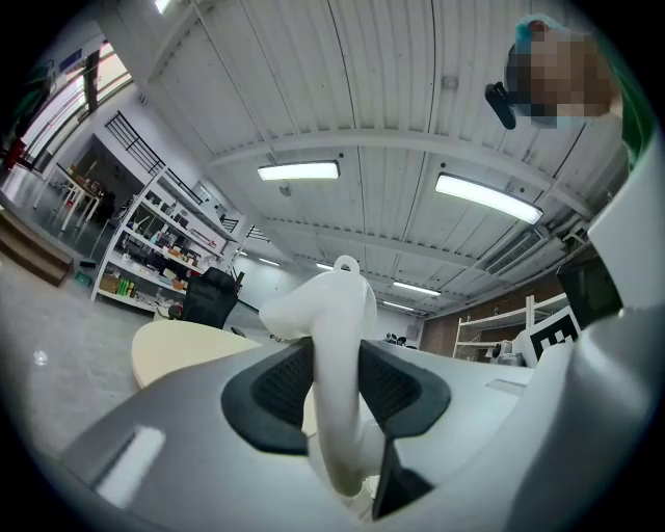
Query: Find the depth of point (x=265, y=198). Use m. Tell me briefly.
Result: That's 3.04m.
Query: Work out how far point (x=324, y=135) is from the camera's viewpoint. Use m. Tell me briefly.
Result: Close to 1.37m.
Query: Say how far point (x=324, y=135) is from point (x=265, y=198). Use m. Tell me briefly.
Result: I'd say 2.13m.
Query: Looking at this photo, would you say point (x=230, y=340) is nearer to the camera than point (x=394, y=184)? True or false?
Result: True
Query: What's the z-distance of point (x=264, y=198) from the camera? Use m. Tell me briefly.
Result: 3.06m.
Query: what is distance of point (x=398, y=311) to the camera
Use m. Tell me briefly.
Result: Looks like 5.71m.
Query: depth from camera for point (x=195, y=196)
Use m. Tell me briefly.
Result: Point (x=195, y=196) sits about 5.73m away.
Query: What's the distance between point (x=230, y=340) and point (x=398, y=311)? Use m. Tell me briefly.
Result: Straight line: 6.03m.
